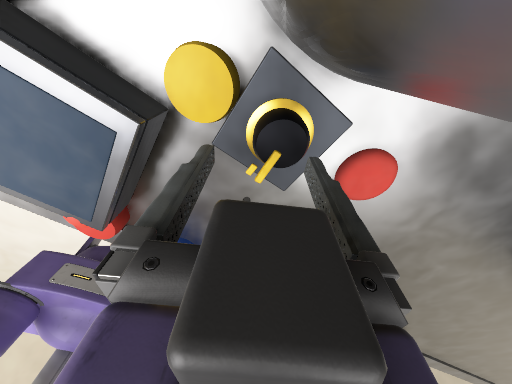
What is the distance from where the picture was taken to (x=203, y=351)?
25 mm

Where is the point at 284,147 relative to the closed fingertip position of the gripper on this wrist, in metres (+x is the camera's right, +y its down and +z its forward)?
(0.023, -0.013, 0.010)

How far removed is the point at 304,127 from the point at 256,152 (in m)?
0.050

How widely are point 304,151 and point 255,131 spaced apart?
5.1 centimetres

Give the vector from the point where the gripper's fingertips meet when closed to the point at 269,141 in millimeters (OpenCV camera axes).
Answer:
(8, -18, 8)

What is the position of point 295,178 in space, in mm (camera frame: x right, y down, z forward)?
(50, -17, 236)

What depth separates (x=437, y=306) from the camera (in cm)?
47.3

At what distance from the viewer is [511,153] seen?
0.238 meters

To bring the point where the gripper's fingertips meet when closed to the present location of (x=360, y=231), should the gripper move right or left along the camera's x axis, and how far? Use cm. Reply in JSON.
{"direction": "right", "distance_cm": 4.7}

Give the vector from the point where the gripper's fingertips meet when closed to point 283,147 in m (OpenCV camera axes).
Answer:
(0.022, -0.013, 0.010)

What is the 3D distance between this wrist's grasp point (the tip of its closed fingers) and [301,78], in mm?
85

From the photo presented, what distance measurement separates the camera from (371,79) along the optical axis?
0.401ft

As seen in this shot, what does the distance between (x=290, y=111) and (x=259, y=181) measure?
0.240ft

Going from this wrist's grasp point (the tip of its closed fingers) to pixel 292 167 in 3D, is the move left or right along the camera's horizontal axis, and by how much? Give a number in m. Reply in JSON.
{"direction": "right", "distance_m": 0.040}

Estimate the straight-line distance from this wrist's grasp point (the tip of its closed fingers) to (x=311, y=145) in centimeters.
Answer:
7.7

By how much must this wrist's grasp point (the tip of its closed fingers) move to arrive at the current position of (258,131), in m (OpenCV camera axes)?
(-0.002, -0.027, 0.008)

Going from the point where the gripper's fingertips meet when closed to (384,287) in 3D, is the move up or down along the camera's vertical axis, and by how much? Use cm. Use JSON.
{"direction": "down", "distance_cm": 5.8}

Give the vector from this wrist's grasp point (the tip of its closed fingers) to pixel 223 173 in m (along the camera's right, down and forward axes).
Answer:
(-0.051, 0.002, 0.104)

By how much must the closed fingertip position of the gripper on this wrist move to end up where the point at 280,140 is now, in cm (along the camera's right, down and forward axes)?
(1.8, -1.9, 0.6)

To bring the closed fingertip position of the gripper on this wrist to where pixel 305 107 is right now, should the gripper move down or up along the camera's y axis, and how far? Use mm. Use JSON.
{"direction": "up", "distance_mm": 56}
